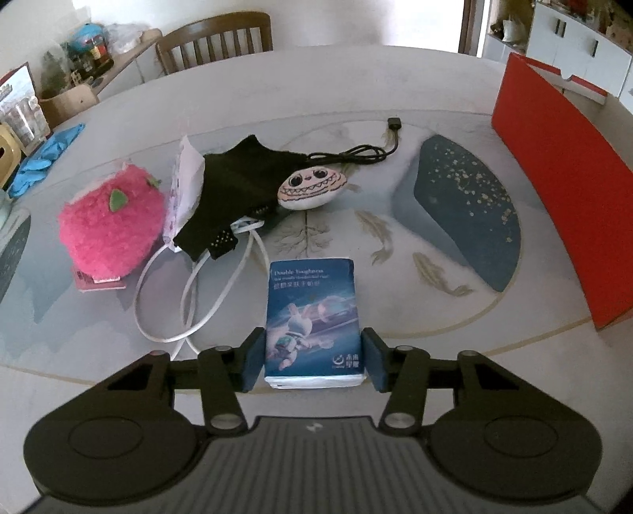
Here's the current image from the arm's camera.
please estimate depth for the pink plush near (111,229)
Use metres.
0.163 metres
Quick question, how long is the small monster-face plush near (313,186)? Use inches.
2.0 inches
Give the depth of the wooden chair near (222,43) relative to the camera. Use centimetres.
86.5 centimetres
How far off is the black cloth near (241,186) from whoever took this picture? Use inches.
8.4 inches
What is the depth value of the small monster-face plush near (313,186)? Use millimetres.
205 millimetres
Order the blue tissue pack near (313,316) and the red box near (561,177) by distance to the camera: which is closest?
The blue tissue pack
